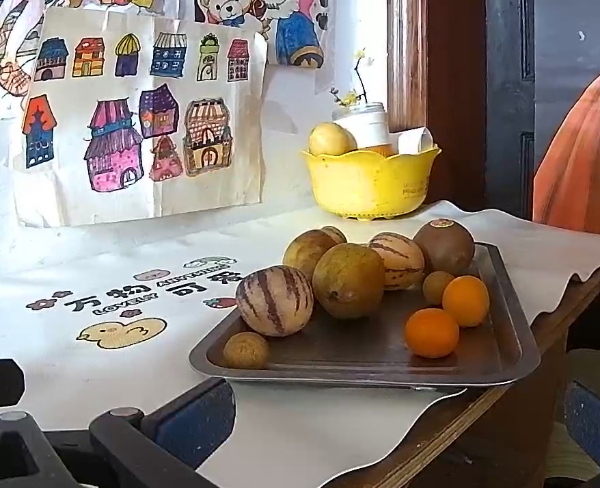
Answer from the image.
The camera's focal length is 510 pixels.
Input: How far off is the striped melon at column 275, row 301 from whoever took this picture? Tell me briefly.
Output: Estimated at 33.5cm.
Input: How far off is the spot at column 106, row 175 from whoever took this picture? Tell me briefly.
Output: Estimated at 60.3cm.
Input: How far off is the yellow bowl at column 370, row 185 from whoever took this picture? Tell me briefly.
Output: Estimated at 69.1cm.
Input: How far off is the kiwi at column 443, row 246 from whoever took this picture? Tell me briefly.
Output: Estimated at 43.0cm.
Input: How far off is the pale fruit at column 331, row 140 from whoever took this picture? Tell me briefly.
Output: Estimated at 68.5cm.
